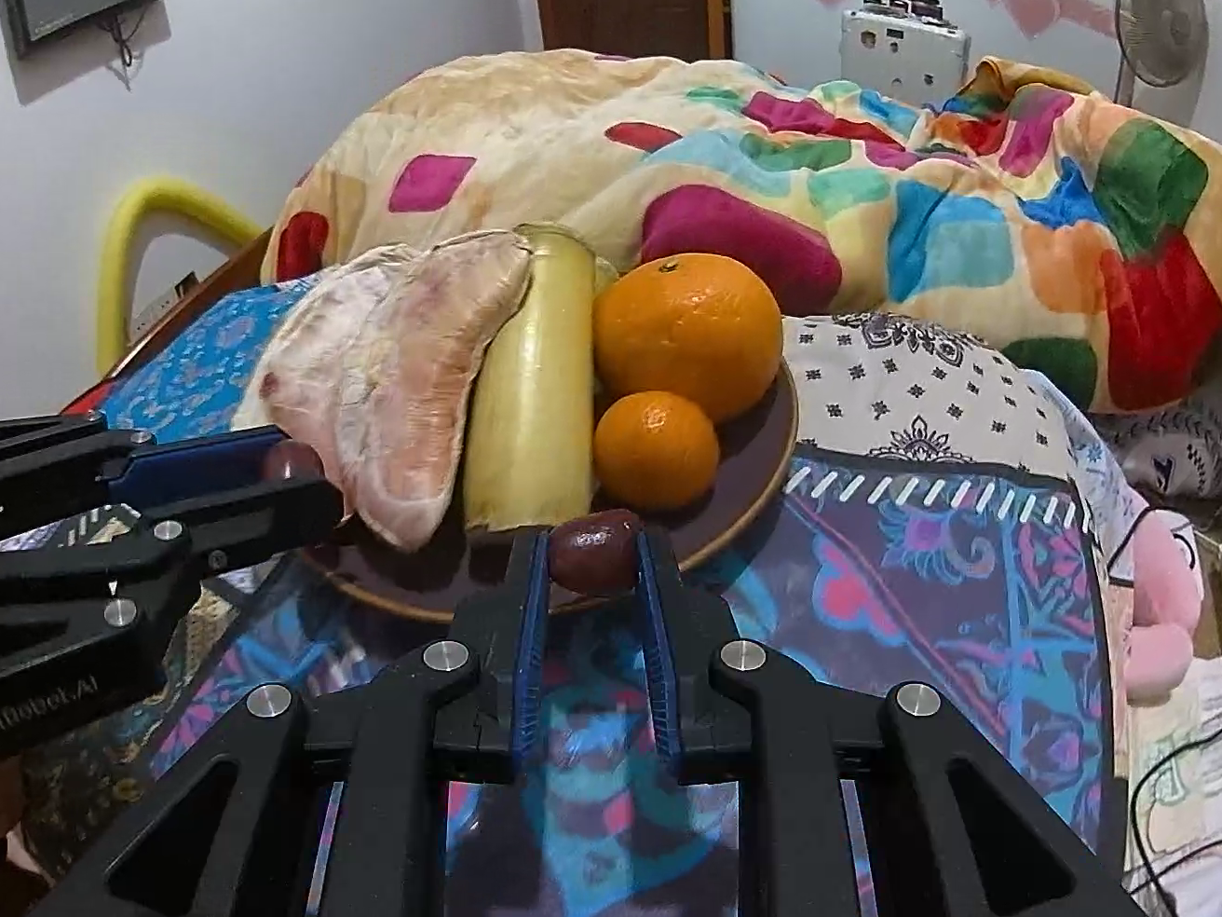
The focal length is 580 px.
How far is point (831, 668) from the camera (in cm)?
13.5
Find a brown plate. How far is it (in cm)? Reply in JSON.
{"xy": [752, 480], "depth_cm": 16.5}
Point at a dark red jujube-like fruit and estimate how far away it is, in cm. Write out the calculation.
Pixel: (593, 550)
Endpoints: (595, 513), (595, 598)
Size in the image = 598 - 513 = 85 px
True size ≈ 1.8 cm
Depth = focal length · true size / size in the image = 580 · 1.8 / 85 = 12.3 cm
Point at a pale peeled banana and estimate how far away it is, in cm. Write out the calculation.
Pixel: (537, 387)
Endpoints: (478, 378), (594, 379)
Size in the image = √((594 - 478)² + (379 - 378)²) = 116 px
True size ≈ 3.4 cm
Depth = focal length · true size / size in the image = 580 · 3.4 / 116 = 17.0 cm
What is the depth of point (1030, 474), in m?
0.166
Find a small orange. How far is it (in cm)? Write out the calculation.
Pixel: (658, 447)
Endpoints: (594, 455), (719, 448)
Size in the image = √((719 - 594)² + (455 - 448)²) = 125 px
True size ≈ 3.6 cm
Depth = focal length · true size / size in the image = 580 · 3.6 / 125 = 16.7 cm
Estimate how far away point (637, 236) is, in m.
0.420
